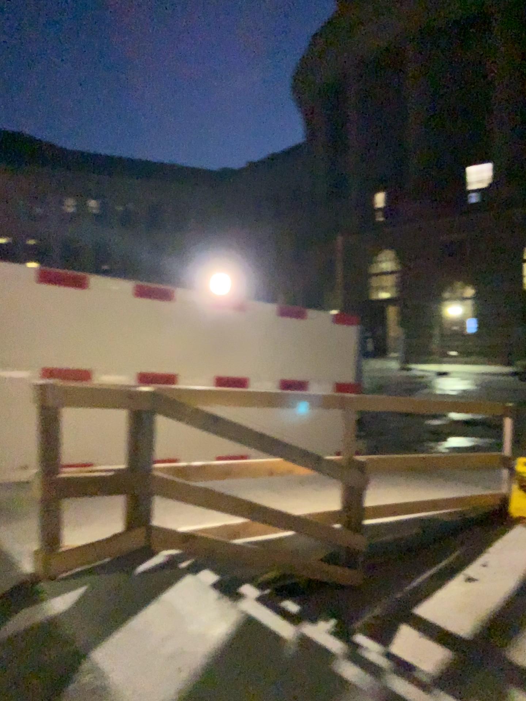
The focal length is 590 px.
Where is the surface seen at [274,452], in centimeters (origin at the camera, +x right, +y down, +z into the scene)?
(9, 79, 426)

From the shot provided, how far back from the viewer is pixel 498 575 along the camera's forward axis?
15.8ft

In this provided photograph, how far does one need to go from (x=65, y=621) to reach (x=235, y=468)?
1.75 m

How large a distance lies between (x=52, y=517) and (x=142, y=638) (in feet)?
3.42

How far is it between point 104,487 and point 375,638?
80.6 inches

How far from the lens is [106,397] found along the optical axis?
350 centimetres

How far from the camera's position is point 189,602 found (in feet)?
9.37

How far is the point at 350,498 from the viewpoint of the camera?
479cm

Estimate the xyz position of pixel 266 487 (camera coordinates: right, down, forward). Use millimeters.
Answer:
(30, 1099, 4477)

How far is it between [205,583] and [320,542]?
5.79ft

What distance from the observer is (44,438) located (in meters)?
3.24

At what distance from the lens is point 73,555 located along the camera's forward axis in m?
3.47

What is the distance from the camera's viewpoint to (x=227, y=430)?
3977 mm

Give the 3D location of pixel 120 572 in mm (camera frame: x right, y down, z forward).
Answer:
(-778, 1264, 3246)

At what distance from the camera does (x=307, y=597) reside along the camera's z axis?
429 cm

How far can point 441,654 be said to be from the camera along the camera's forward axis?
3736 millimetres
